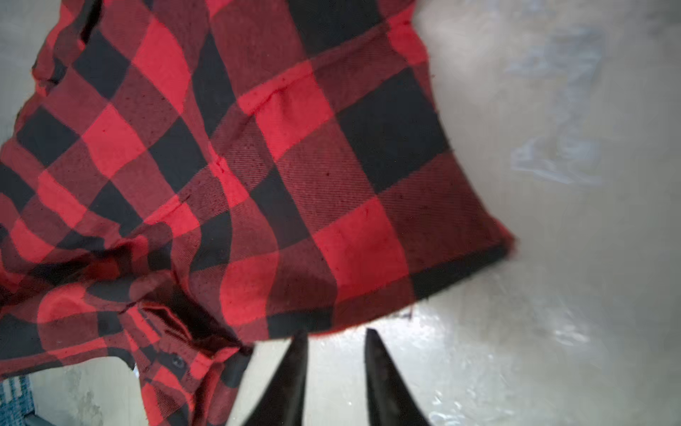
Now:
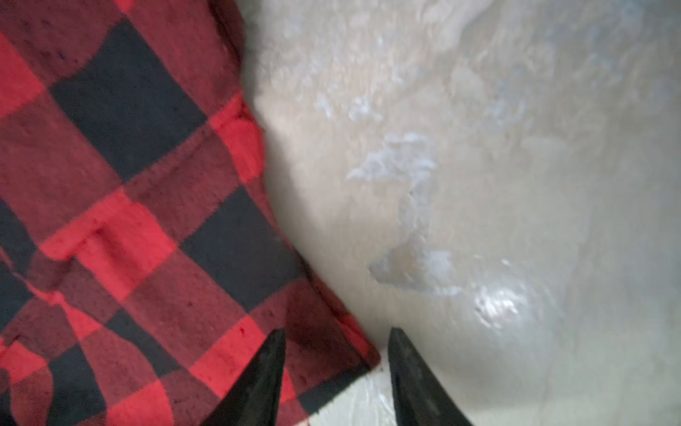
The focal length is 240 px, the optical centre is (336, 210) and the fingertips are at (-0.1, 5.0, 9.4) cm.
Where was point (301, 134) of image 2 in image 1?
[463, 34]
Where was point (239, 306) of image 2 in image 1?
[370, 185]
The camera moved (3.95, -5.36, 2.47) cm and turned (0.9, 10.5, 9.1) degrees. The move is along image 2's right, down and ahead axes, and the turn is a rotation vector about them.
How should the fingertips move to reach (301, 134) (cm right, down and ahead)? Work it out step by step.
In image 1: (463, 34)
Lens distortion: small
Without the rotation = (463, 34) rotated by (-0.9, -10.5, -9.1) degrees = (384, 38)
Shift in y = 38 - 134 = -96 px
Pixels from centre = 38 - 210 = -172 px
Depth = (focal length * move down - pixels from centre * move ahead) / shift = (240 * (-5.36) - (-172) * 2.47) / (-96) = (-1286.4 - (-424.84)) / (-96) = -861.56 / (-96) = 9.0 cm
Right of the camera ~ -1.3 cm
Down from the camera ~ -2.7 cm
Offset = (right, down, depth) - fingertips = (-1.3, -2.7, 9.0) - (-0.1, 5.0, 9.4) = (-1.2, -7.7, -0.4) cm
Between the fingers? no
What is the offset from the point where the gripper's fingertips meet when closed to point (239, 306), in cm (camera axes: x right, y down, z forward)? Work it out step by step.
In image 1: (370, 185)
Lens distortion: small
Without the rotation = (370, 185) rotated by (-0.9, -10.5, -9.1) degrees = (322, 187)
Shift in y = 187 - 306 = -119 px
Pixels from centre = 187 - 210 = -23 px
Depth = (focal length * move down - pixels from centre * move ahead) / shift = (240 * (-5.36) - (-23) * 2.47) / (-119) = (-1286.4 - (-56.81)) / (-119) = -1229.59 / (-119) = 10.3 cm
Right of the camera ~ -4.2 cm
Down from the camera ~ 3.9 cm
Offset = (right, down, depth) - fingertips = (-4.2, 3.9, 10.3) - (-0.1, 5.0, 9.4) = (-4.1, -1.1, 0.9) cm
Between the fingers? maybe
